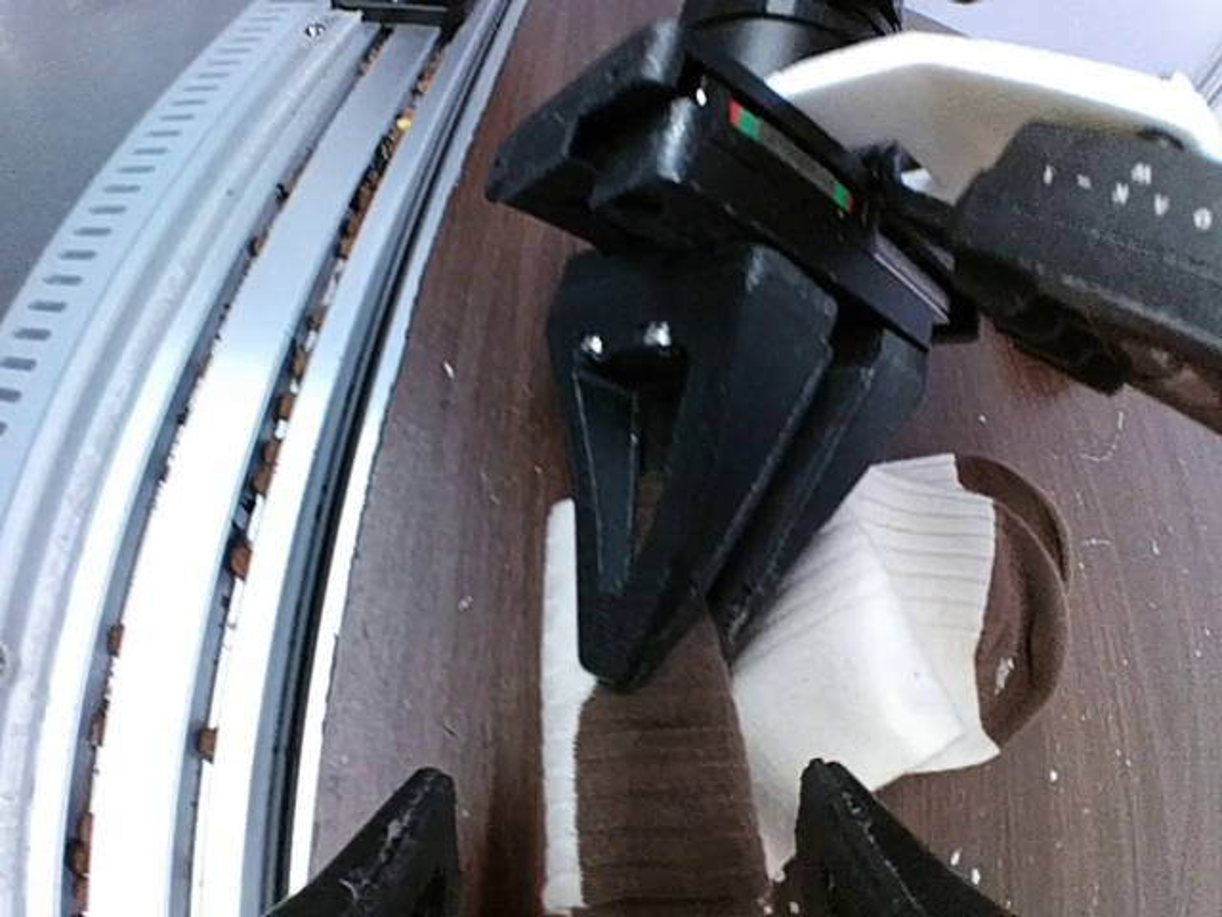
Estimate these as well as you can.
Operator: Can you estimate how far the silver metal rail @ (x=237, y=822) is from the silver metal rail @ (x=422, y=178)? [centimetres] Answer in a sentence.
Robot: The estimated distance from the silver metal rail @ (x=237, y=822) to the silver metal rail @ (x=422, y=178) is 20.1 cm.
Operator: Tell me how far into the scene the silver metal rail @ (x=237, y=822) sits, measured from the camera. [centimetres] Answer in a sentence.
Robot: Looking through the camera, the silver metal rail @ (x=237, y=822) is about 10.6 cm away.
